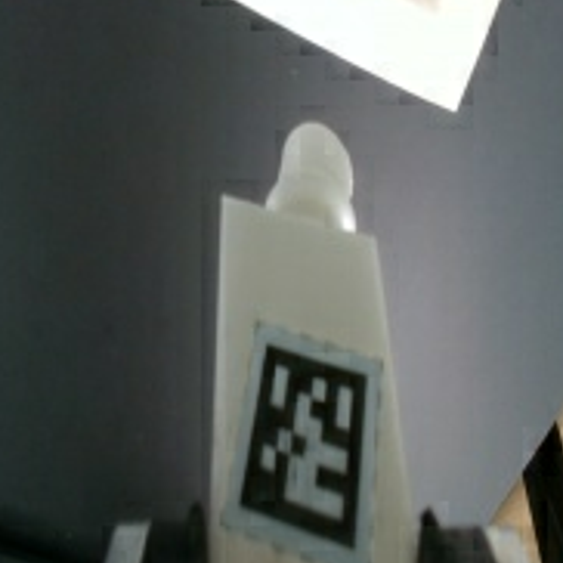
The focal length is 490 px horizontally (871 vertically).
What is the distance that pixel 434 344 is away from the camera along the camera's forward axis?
31.3 centimetres

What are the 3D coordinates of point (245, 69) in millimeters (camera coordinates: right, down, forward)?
(-17, -58, 241)

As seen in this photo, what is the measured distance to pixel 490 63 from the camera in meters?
0.24

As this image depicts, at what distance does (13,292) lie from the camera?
0.30m

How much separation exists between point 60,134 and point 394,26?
172mm

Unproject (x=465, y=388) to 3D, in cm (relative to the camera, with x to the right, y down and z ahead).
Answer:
(12.3, 4.0, 32.7)

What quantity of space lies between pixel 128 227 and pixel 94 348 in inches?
2.65

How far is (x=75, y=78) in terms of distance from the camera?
0.24 meters

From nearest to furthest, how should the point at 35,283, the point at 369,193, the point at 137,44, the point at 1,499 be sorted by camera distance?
1. the point at 137,44
2. the point at 369,193
3. the point at 35,283
4. the point at 1,499

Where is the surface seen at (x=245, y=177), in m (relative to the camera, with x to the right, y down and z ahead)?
(-0.019, -0.032, 0.265)

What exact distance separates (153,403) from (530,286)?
0.809 feet

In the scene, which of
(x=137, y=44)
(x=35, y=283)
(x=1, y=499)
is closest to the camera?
(x=137, y=44)

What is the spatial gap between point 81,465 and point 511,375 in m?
0.31

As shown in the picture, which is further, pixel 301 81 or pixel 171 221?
pixel 171 221

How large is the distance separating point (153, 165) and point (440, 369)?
0.20 meters

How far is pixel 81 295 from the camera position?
301mm

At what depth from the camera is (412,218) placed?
274mm

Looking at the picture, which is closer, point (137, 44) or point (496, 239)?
point (137, 44)

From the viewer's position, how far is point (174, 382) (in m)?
0.33

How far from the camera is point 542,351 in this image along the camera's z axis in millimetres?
311

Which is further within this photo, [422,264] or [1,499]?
[1,499]

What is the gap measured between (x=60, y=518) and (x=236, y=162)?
0.25m

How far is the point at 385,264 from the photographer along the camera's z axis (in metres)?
0.29
